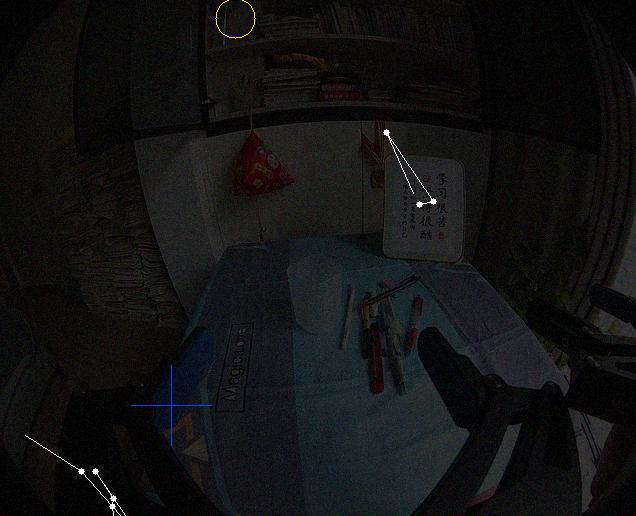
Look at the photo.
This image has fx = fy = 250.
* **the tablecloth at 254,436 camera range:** 212 millimeters
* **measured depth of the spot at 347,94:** 650 millimeters
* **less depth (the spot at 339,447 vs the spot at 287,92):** the spot at 339,447
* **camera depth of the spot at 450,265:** 486 millimeters
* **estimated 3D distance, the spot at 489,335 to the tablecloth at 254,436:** 361 millimeters
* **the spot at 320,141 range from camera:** 708 millimeters
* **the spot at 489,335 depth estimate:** 303 millimeters
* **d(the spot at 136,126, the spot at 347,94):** 718 millimeters
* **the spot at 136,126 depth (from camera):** 558 millimeters
